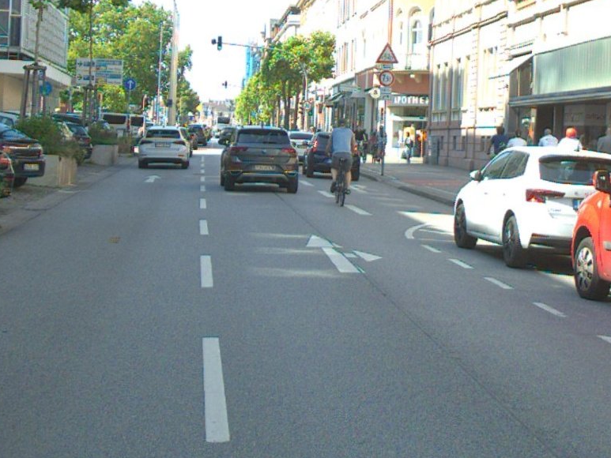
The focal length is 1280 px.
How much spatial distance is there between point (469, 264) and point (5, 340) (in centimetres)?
763

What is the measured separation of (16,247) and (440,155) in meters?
45.4

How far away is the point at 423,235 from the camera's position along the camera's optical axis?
19.9m

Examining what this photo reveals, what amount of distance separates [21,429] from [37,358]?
194 centimetres

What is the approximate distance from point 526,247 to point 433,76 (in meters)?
48.5

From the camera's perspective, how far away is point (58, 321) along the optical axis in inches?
401

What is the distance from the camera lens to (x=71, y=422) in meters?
6.79

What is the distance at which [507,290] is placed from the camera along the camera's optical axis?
12898mm

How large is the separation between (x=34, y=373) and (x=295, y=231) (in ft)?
36.7

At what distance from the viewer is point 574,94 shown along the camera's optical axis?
3515 cm

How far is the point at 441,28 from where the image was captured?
61735 mm

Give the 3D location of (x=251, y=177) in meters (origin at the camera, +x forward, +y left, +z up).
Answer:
(30.16, 1.27, 1.17)

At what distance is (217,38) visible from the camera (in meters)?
78.0

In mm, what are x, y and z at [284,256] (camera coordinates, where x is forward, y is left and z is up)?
(15362, 249, -310)

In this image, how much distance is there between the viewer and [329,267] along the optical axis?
1424 centimetres

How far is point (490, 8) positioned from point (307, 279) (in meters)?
39.9

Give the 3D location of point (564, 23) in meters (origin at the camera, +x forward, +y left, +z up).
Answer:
(39.98, -8.22, 6.21)

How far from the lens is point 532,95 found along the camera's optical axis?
39.8 m
